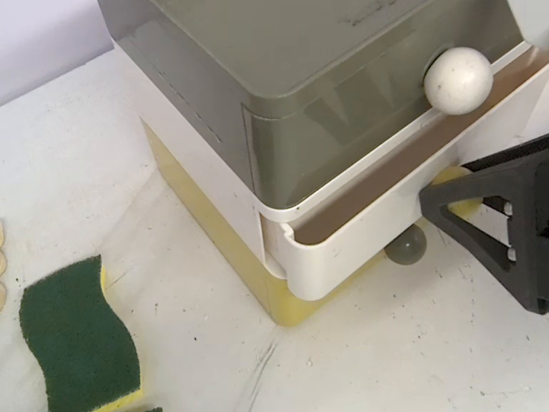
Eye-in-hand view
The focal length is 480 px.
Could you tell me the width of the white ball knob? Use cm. 3 centimetres
